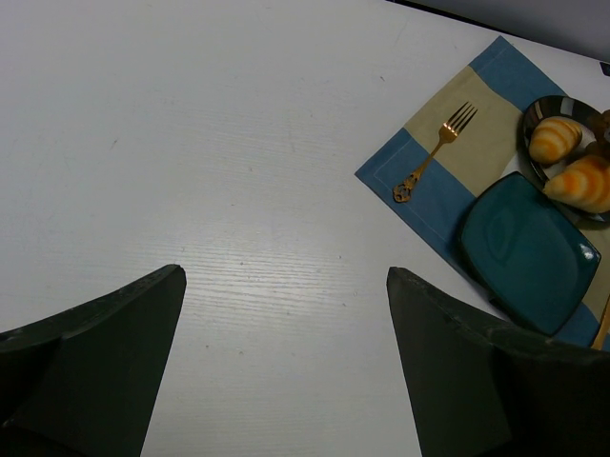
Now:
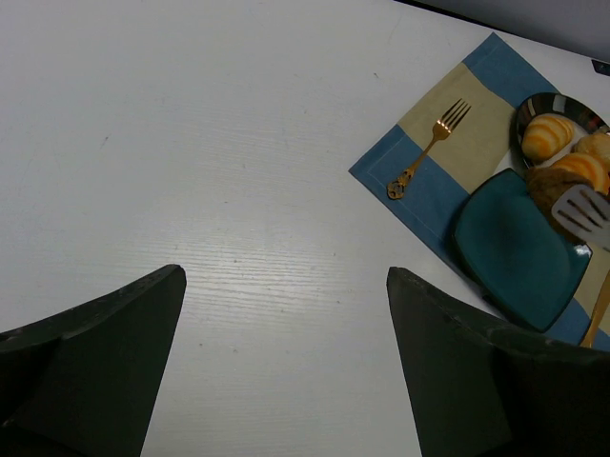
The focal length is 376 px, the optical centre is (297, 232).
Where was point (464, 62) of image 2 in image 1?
[471, 65]
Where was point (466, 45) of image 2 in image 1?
[473, 48]
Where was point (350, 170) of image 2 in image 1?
[356, 174]
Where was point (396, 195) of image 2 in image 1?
[402, 198]
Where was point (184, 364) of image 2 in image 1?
[190, 365]
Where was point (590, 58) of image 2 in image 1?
[598, 61]
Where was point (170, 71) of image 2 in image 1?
[177, 75]
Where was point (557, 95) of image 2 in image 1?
[564, 98]
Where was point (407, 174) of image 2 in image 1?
[413, 177]
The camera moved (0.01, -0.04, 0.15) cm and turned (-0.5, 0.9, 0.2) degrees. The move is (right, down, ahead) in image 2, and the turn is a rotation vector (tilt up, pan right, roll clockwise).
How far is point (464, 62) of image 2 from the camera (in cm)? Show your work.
Same point in image 1: (471, 65)
Lens distortion: small
Corrected for the turn = (471, 65) rotated by (0.5, -0.9, -0.2) degrees = (464, 62)
Shift in x = 464 - 464 = 0 px, too small to triangulate
Estimated depth ≈ 60.9 cm
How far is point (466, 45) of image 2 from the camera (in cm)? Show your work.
Same point in image 1: (473, 48)
Lens distortion: small
Corrected for the turn = (473, 48) rotated by (0.5, -0.9, -0.2) degrees = (466, 45)
Shift in x = 466 - 466 = 0 px, too small to triangulate
Estimated depth ≈ 62.9 cm
